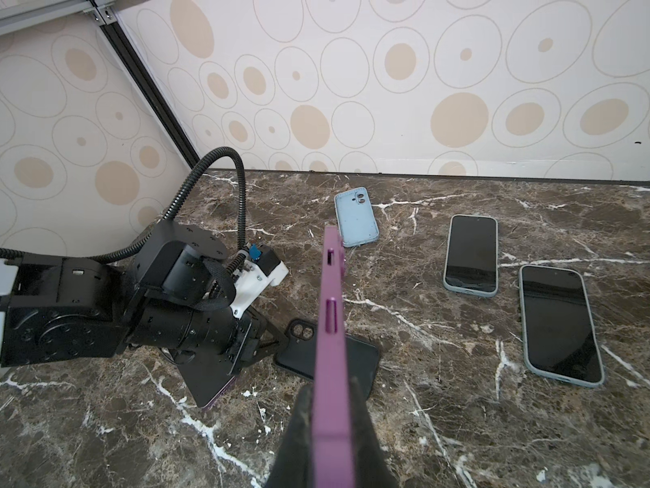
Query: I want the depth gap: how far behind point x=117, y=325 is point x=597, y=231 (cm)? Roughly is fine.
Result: 17
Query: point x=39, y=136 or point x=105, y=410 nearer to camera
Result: point x=105, y=410
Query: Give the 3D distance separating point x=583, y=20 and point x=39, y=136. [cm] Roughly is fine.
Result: 98
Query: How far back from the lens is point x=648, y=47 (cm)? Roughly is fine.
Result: 37
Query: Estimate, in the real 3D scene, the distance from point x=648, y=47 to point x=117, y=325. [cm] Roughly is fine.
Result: 72
